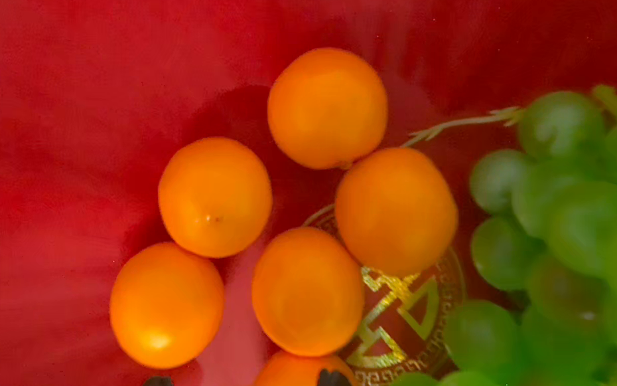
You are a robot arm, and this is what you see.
**Where along the depth axis is the red flower-shaped fruit bowl @ column 102, row 22, counting from the camera?**
In camera coordinates, the red flower-shaped fruit bowl @ column 102, row 22 has a depth of 106mm.

**Estimate the camera's range to the point at column 261, row 53.**
The point at column 261, row 53 has a depth from the camera of 130mm.

**What's the depth of the point at column 425, row 351 in this frame?**
Along the camera's viewing axis, the point at column 425, row 351 is 155mm out.

**Work out how far the point at column 37, row 131 is from the camera's viewpoint.**
From the lens, the point at column 37, row 131 is about 111mm away.

**Depth of the point at column 586, row 312 from the viewer?**
The z-distance from the camera to the point at column 586, row 312 is 108mm.

